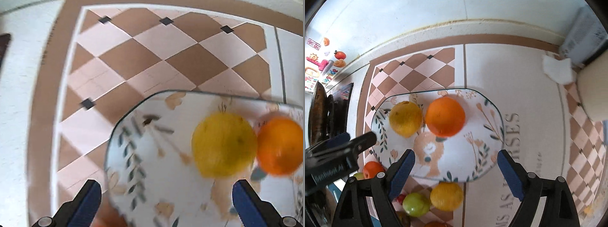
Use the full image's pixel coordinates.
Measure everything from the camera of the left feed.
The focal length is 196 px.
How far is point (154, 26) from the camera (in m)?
0.228
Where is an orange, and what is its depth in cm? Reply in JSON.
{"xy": [280, 146], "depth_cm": 16.6}
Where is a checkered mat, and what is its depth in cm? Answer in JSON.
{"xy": [164, 52], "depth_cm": 22.5}
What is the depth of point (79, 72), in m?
0.218
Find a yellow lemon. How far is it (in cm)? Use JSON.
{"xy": [223, 144], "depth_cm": 15.4}
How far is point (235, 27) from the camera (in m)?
0.234
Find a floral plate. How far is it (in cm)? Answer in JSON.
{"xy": [161, 185], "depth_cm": 20.2}
